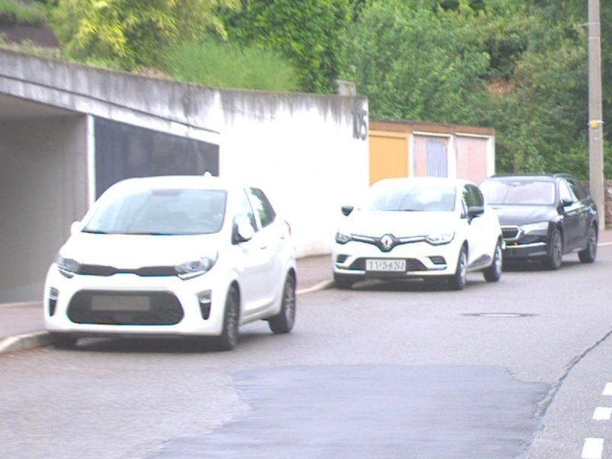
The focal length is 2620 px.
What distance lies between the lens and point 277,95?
4019 centimetres

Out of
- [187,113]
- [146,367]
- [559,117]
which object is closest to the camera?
[146,367]

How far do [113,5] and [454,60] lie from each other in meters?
27.3

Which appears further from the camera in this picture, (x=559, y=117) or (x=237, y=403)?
(x=559, y=117)

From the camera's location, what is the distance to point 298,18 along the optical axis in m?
45.5

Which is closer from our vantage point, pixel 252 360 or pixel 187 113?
pixel 252 360

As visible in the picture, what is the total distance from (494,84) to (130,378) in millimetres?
54378

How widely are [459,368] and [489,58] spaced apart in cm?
4574

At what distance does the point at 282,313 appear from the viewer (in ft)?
78.1

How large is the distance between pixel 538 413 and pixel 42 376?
4.49 metres

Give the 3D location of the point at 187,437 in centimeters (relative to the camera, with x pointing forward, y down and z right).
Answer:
(1576, 124, -71)

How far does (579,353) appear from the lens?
22906 mm

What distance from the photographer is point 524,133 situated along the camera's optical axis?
70257mm

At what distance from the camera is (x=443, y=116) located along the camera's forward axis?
214 ft

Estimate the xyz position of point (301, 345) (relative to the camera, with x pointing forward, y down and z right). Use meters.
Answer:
(24.08, 1.05, -0.04)

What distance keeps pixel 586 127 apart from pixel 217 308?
49.0m

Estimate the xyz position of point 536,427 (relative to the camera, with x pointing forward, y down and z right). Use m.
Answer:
(16.21, 1.22, 1.43)

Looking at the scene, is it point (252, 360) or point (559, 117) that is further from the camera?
point (559, 117)

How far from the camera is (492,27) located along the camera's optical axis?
75857 mm

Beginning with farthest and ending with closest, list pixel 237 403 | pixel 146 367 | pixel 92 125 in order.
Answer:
pixel 92 125 > pixel 146 367 > pixel 237 403

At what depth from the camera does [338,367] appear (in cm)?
2110

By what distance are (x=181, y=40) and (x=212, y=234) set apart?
65.4 feet

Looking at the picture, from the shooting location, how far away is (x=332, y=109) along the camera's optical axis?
42.7 m
